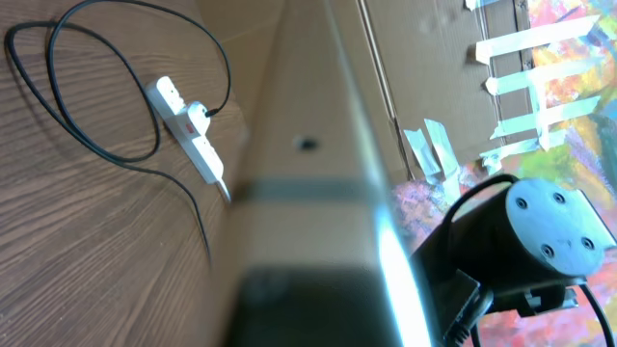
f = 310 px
Input: I'd like to know how much farther the point at x=70, y=128 is than the point at x=506, y=274 from where the camera is. Measure in inches.
Output: 6.2
Input: For this image, determine the depth of the point at x=486, y=177. Measure in inches.
Output: 41.7
Input: Need depth of the point at x=575, y=142 from the camera. Measure in inches.
Output: 39.6
Input: Give me the range from the camera to the point at x=196, y=162. Measure in inches.
Output: 22.6
